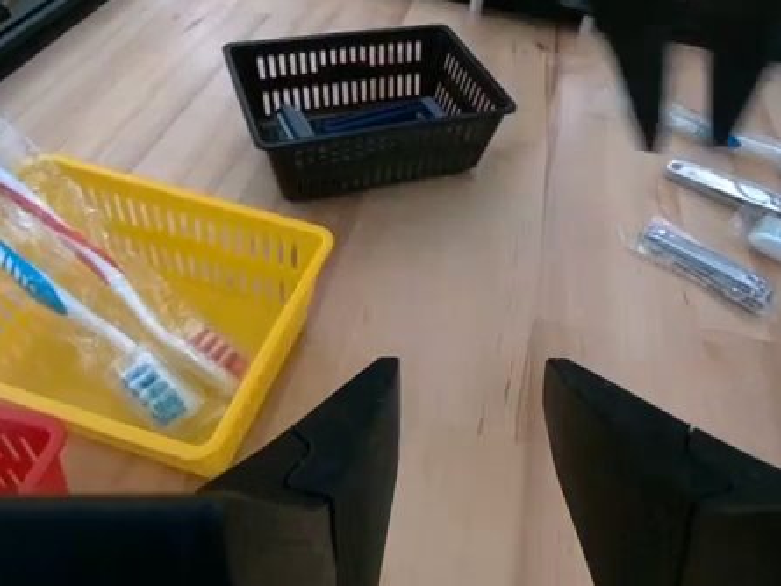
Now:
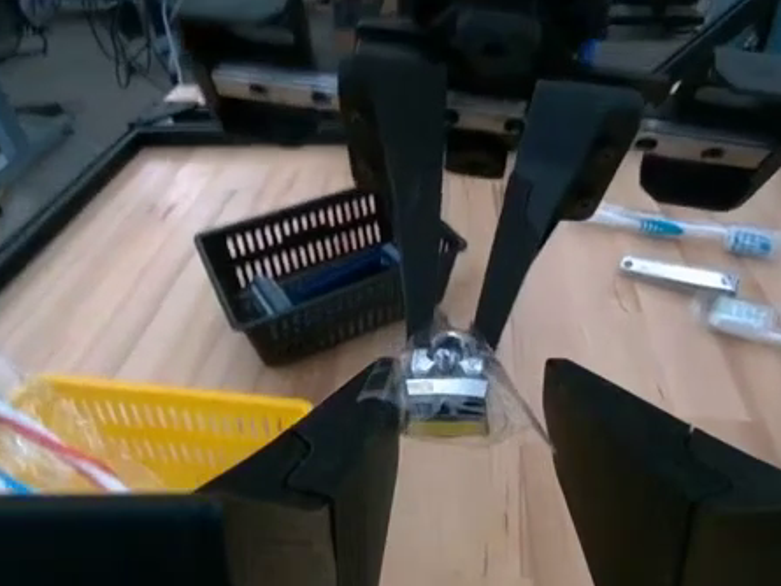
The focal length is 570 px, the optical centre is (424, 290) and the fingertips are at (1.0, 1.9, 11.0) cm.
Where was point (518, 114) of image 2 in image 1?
out of view
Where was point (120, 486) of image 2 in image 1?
[123, 279]
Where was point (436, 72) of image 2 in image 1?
out of view
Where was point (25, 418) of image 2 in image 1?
[28, 192]
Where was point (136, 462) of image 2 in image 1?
[140, 260]
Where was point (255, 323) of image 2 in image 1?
[281, 144]
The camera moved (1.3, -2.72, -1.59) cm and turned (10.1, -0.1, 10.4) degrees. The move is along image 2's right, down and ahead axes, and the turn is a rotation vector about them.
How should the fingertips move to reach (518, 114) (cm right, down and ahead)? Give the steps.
Match in image 1: out of view, so can't triangulate
Estimated depth ≈ 17.1 cm
Right of the camera = (x − centre x) × depth / focal length = (518 − 424) × 17.1 / 570 = 2.8 cm
Down from the camera = (y − centre y) × depth / focal length = (114 − 290) × 17.1 / 570 = -5.3 cm
From the fingertips = (right, down, depth) − fingertips = (2.8, -5.3, 17.1) − (1.0, 1.9, 11.0) = (1.8, -7.2, 6.1) cm
Is that point where the fingertips would close? no
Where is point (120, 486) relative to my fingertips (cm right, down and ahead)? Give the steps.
Match in image 1: (123, 279)
Lens distortion: small
With the camera's turn undone = (123, 279) rotated by (-10.1, 0.1, -10.4) degrees = (130, 436)
Parallax in y = 436 − 486 = -50 px
Pixels from centre = 436 − 290 = 146 px
Depth = (focal length × move down − pixels from centre × move ahead) / parallax = (570 × (-2.72) − 146 × (-1.59)) / (-50) = (-1550.4 − (-232.14)) / (-50) = -1318.26 / (-50) = 26.4 cm
Right of the camera ≈ -14.2 cm
Down from the camera ≈ 9.2 cm
From the fingertips = (right, down, depth) − fingertips = (-14.2, 9.2, 26.4) − (1.0, 1.9, 11.0) = (-15.2, 7.3, 15.4) cm
Is that point where the fingertips would close? no
